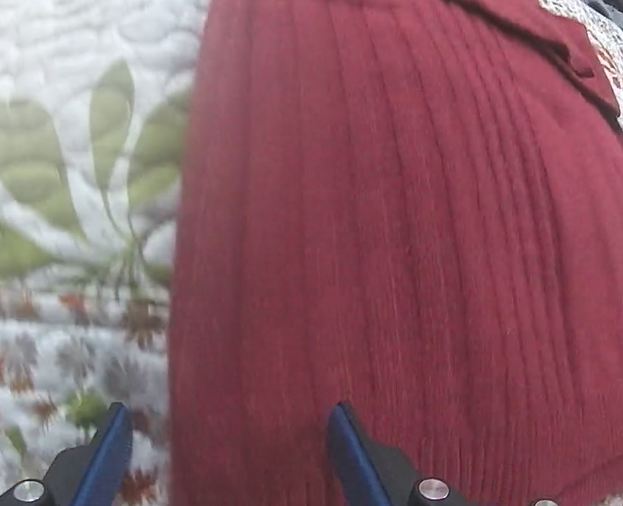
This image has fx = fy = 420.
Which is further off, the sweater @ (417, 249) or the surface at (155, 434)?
The sweater @ (417, 249)
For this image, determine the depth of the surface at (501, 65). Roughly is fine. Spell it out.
Twenty-eight centimetres
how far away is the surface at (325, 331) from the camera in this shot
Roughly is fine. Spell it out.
Fourteen centimetres
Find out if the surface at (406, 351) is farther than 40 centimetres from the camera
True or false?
False
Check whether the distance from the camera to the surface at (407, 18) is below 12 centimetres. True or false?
False
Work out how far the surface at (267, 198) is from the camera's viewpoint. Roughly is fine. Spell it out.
Fourteen centimetres
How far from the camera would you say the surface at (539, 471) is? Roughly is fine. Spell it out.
Sixteen centimetres
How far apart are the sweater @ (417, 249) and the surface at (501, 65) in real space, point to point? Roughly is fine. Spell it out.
Twenty-one centimetres
